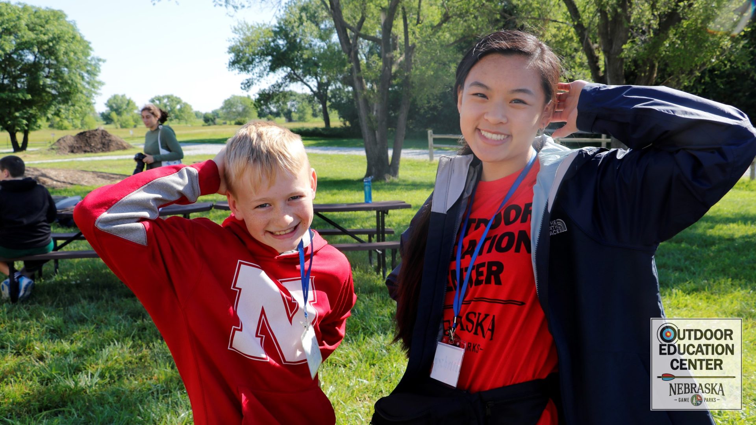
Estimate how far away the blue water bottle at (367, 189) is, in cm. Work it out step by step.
Opposite edges: (367, 176), (367, 203)
True span ≈ 34.0 cm
Apparent span = 203 − 176 = 27 px
Focal length ≈ 510 px
Distance from the camera = focal length × true span / apparent span = 510 × 34.0 / 27 = 642.2 cm
